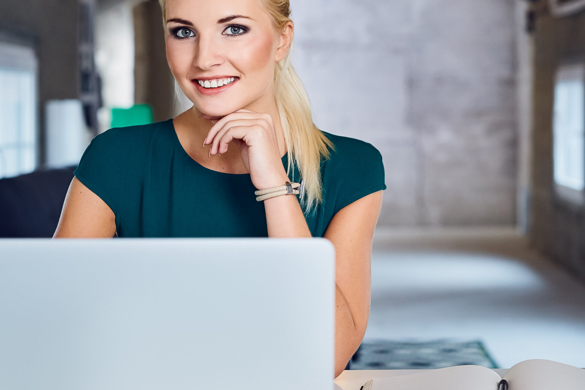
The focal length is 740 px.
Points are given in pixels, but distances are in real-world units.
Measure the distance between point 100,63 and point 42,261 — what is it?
7660 mm

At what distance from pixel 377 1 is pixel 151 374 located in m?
8.91

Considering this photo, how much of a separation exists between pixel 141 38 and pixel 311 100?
218cm

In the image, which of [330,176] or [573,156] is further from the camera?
[573,156]

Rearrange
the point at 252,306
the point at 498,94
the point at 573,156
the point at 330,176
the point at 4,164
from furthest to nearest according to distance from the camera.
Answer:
the point at 498,94 → the point at 573,156 → the point at 4,164 → the point at 330,176 → the point at 252,306

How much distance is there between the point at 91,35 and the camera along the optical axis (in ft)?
20.9

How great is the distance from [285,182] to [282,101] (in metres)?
0.31

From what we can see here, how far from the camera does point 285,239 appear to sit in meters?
0.71

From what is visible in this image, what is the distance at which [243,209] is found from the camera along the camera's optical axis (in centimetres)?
144

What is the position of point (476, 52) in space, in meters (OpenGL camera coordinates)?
(2.32, 1.80, -9.18)

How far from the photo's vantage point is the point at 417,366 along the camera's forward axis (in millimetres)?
3904

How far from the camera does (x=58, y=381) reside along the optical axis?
2.38 ft

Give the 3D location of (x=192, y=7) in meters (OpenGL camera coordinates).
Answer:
(-0.17, 0.32, -1.24)

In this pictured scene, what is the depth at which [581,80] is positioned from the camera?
605 centimetres

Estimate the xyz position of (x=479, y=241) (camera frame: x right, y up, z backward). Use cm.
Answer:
(213, -53, -829)

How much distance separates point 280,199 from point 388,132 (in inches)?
322

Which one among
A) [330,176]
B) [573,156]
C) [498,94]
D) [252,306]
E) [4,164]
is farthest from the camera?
[498,94]

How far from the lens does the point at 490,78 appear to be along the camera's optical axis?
9175mm

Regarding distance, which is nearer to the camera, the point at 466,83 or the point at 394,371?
the point at 394,371

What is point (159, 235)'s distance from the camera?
1.49 m

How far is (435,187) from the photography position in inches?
366

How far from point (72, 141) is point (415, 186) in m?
5.34

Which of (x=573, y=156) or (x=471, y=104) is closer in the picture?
(x=573, y=156)
